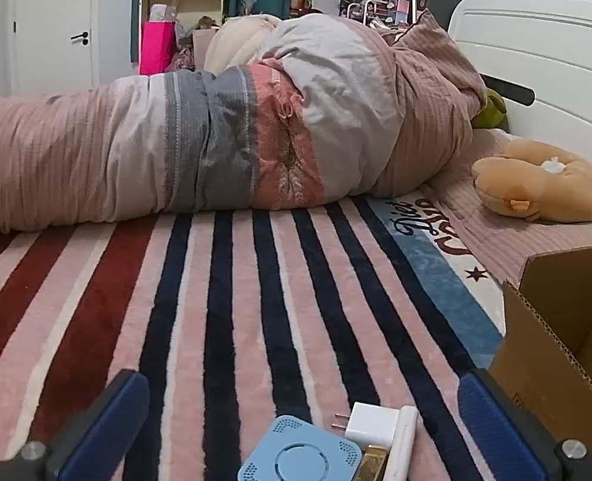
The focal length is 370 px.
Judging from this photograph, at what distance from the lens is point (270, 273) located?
51.3cm

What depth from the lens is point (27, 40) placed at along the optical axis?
2162 mm

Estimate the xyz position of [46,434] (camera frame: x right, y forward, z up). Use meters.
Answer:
(-0.237, 0.249, -0.177)

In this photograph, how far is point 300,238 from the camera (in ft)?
1.97

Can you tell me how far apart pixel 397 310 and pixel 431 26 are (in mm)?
593

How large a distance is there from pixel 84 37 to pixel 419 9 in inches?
99.28

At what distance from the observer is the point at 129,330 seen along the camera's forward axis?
38.9 cm

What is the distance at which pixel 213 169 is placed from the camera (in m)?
0.58

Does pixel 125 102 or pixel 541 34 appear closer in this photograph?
pixel 125 102

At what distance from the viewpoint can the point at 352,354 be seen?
0.38 meters

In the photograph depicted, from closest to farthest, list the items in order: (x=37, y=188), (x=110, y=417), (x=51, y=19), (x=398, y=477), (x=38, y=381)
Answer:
1. (x=110, y=417)
2. (x=398, y=477)
3. (x=38, y=381)
4. (x=37, y=188)
5. (x=51, y=19)

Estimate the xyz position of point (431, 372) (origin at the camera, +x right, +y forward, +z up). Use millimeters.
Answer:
(148, 361, -142)

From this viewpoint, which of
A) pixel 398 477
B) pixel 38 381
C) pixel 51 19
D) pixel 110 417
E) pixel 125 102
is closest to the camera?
pixel 110 417

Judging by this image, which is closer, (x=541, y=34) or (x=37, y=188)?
(x=37, y=188)

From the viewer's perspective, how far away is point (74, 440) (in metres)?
0.07

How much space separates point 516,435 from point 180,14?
3007 millimetres

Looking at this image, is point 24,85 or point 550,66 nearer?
point 550,66

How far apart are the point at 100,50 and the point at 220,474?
317.5 cm

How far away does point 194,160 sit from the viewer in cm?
56.7

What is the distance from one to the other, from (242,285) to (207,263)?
2.96 inches

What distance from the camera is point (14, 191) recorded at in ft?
1.54

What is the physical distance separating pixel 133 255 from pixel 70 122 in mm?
243

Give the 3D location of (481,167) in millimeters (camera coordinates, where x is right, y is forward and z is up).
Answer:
(340, 608, 139)
